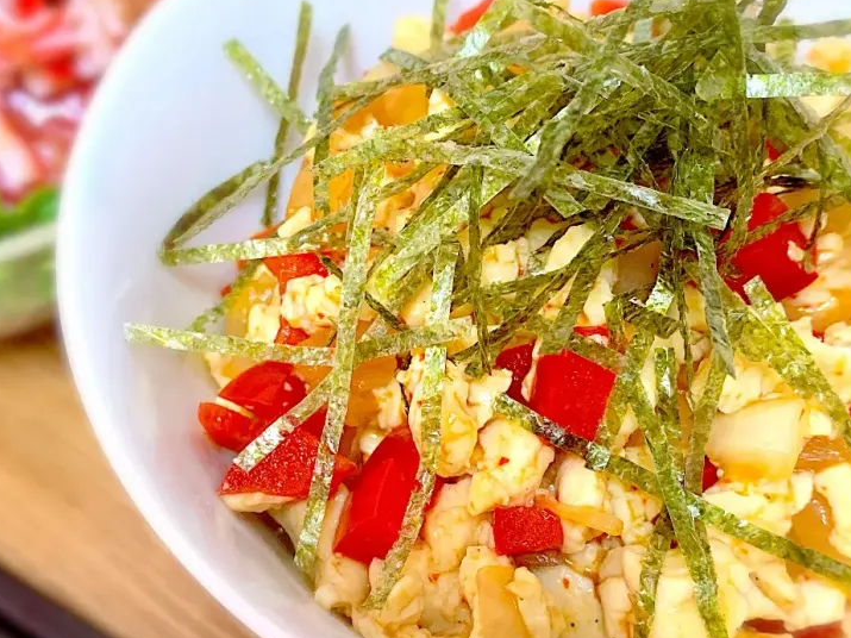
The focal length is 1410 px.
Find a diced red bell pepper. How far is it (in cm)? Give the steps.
Position in the image: (379, 500)
Edge pixels: (355, 558), (407, 429)
Span in the image = √((407 − 355)² + (558 − 429)²) = 139 px
True span ≈ 2.0 cm
Distance from the camera = focal length × true span / span in the image = 1410 × 2.0 / 139 = 20.3 cm
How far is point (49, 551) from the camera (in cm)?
27.3
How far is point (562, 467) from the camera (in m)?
0.199
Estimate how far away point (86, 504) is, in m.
0.277
